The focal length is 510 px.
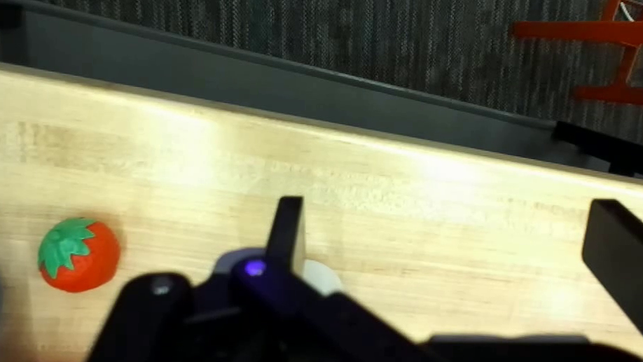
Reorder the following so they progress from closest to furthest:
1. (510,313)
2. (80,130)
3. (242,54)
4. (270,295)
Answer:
(270,295)
(80,130)
(510,313)
(242,54)

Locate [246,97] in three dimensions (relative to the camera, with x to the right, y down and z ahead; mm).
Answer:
(-190, -214, 1322)

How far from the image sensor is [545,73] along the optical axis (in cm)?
140.7

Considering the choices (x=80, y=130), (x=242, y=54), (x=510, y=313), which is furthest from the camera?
(x=242, y=54)

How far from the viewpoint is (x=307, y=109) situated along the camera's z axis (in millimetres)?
1346

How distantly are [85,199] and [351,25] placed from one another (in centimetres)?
106.7

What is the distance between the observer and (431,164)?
0.378m

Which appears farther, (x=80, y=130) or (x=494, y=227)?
(x=494, y=227)

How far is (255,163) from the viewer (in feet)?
1.181

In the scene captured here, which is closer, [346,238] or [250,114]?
[250,114]

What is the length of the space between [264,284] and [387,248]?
0.291m

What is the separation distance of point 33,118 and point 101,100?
43mm

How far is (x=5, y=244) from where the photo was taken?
1.172ft

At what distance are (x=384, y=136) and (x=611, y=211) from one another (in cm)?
24.3

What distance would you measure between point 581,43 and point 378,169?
129.1 cm

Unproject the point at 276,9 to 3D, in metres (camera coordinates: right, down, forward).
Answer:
(-0.112, -0.430, 1.280)

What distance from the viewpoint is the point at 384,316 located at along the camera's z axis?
1.336 ft

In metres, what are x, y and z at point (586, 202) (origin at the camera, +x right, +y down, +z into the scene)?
(0.215, 0.017, 0.405)

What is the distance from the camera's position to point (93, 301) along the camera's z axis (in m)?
0.375

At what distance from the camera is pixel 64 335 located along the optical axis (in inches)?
14.97

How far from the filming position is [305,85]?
1329mm

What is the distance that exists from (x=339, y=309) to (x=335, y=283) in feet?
0.902

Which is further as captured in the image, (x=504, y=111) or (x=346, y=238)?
(x=504, y=111)
